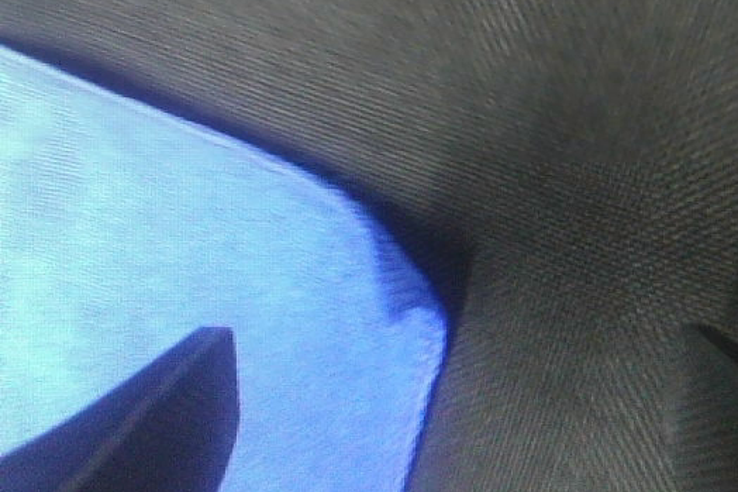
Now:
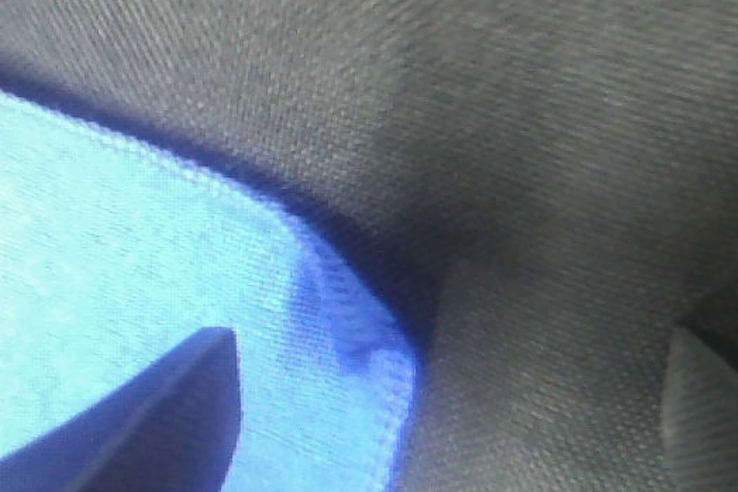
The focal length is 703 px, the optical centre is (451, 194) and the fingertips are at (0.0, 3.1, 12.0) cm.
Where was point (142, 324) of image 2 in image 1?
[220, 292]
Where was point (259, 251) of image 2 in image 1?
[322, 230]
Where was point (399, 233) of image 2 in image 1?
[438, 218]
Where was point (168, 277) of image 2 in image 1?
[244, 252]
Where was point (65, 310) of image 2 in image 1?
[160, 279]
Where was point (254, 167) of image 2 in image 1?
[322, 161]
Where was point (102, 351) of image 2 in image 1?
[185, 314]
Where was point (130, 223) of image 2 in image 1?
[219, 207]
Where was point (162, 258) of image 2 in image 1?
[245, 236]
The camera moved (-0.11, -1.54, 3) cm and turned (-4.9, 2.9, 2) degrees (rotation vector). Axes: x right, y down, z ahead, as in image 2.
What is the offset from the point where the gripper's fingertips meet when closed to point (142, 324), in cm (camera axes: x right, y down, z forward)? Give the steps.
Same point in image 1: (220, 292)
Lens distortion: small
Without the rotation = (220, 292) rotated by (4.9, -2.9, -2) degrees = (185, 241)
Parallax in y = 241 − 324 = -83 px
Pixels from centre = 241 − 194 = 47 px
Depth = (focal length × move down − pixels from centre × move ahead) / parallax = (703 × (-1.54) − 47 × 3) / (-83) = (-1082.62 − 141) / (-83) = -1223.62 / (-83) = 14.7 cm
Right of the camera = (x − centre x) × depth / focal length = (142 − 451) × 14.7 / 703 = -6.5 cm
Down from the camera = (y − centre y) × depth / focal length = (324 − 194) × 14.7 / 703 = 2.7 cm
Offset = (right, down, depth) − fingertips = (-6.5, 2.7, 14.7) − (0.0, 3.1, 12.0) = (-6.5, -0.4, 2.7) cm
Would the fingertips close on that exact spot? no
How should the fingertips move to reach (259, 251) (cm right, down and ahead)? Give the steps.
Same point in image 1: (322, 230)
Lens distortion: small
Without the rotation = (322, 230) rotated by (4.9, -2.9, -2) degrees = (285, 175)
Parallax in y = 175 − 251 = -76 px
Pixels from centre = 175 − 194 = -19 px
Depth = (focal length × move down − pixels from centre × move ahead) / parallax = (703 × (-1.54) − (-19) × 3) / (-76) = (-1082.62 − (-57)) / (-76) = -1025.62 / (-76) = 13.5 cm
Right of the camera = (x − centre x) × depth / focal length = (259 − 451) × 13.5 / 703 = -3.7 cm
Down from the camera = (y − centre y) × depth / focal length = (251 − 194) × 13.5 / 703 = 1.1 cm
Offset = (right, down, depth) − fingertips = (-3.7, 1.1, 13.5) − (0.0, 3.1, 12.0) = (-3.7, -2.0, 1.5) cm
Would the fingertips close on that exact spot? no
